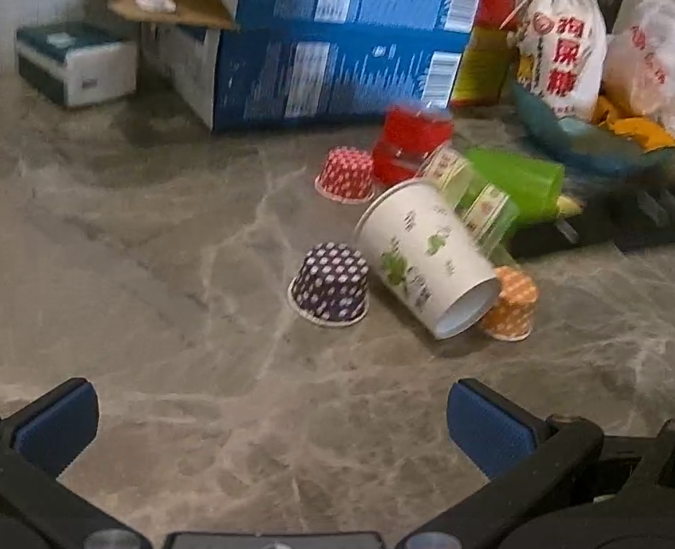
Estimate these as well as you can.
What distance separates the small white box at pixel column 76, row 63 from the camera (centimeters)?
Approx. 45.1 cm.
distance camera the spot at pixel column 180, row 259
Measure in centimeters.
Approx. 33.5 cm.
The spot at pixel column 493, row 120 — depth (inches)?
Approx. 27.1 in.
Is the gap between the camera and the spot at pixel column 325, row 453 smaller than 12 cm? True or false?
False.
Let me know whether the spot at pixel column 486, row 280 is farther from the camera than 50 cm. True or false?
False.
